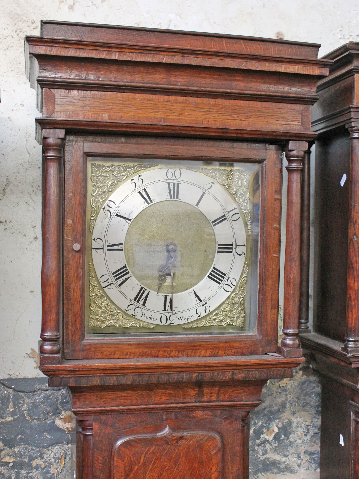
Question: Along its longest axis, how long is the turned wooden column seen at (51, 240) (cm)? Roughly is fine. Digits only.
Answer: 39

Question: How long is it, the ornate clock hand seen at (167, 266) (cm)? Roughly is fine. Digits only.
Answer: 12

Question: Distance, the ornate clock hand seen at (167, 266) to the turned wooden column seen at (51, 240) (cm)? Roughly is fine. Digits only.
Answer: 22

